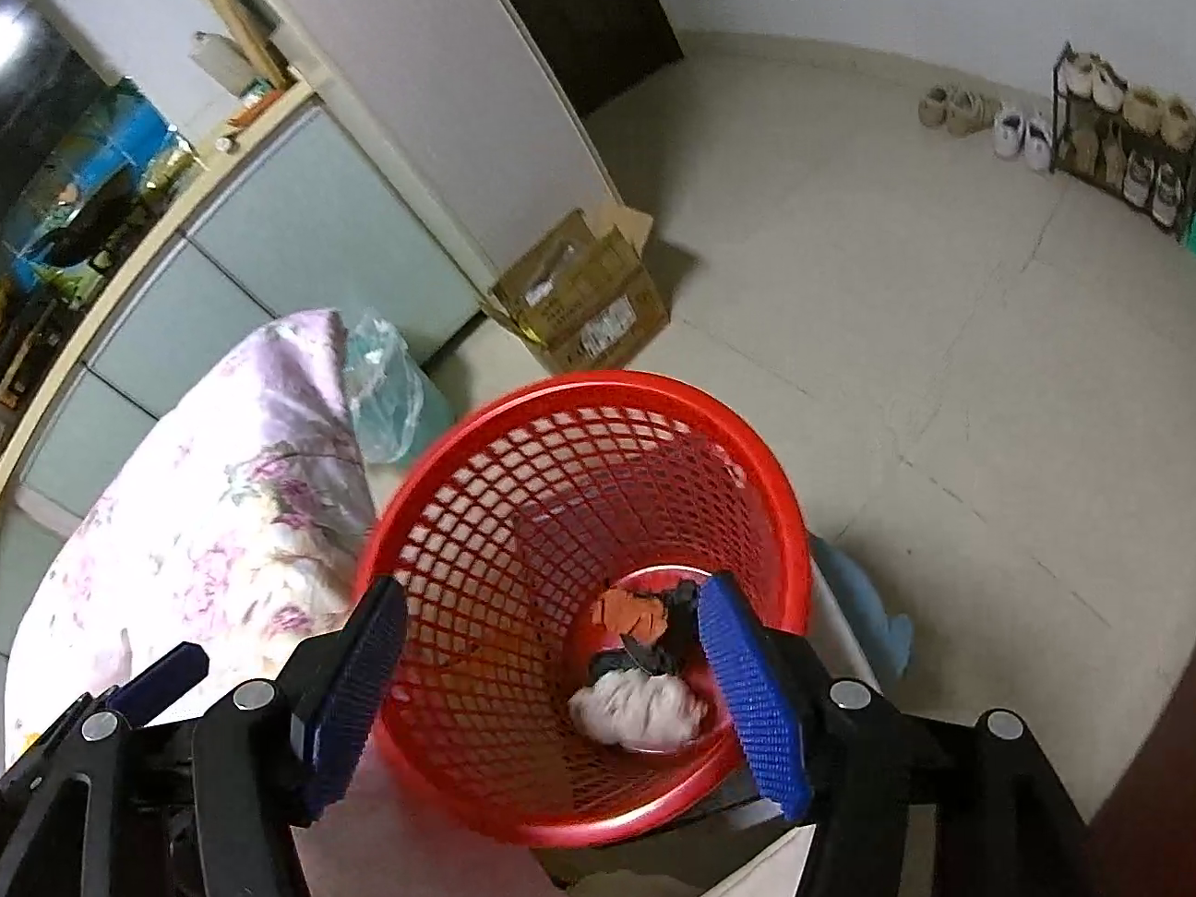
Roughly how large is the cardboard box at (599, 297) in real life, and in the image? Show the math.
True span: about 29.6 cm
Opposite edges: (542, 238), (644, 344)
Span in pixels = sqrt((644 - 542)^2 + (344 - 238)^2) = 147 px
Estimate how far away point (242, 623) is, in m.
0.263
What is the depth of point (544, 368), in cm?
123.7
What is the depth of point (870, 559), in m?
0.737
